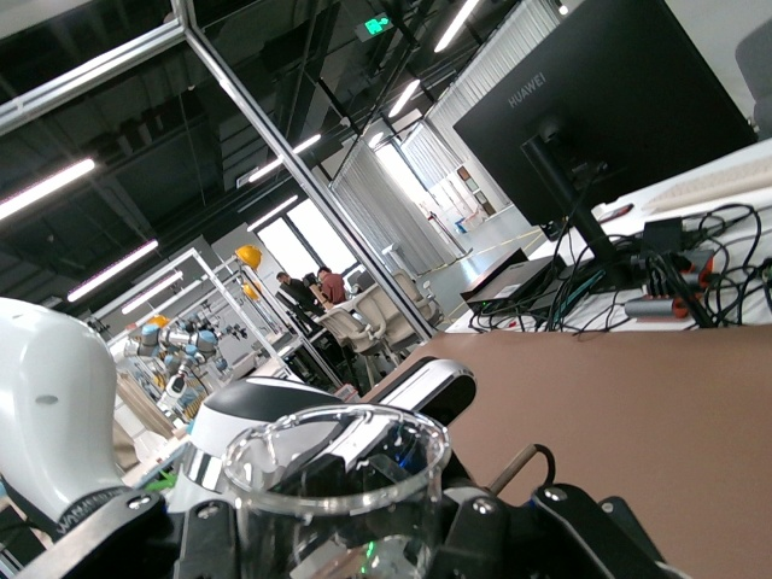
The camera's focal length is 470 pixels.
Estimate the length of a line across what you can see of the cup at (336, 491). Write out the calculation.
Actual size ≈ 4.7 cm
Opposite edges: (233, 491), (440, 491)
Size in the image = 440 − 233 = 207 px
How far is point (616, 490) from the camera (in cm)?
46.7
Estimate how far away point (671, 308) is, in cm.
66.7
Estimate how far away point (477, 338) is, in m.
1.151
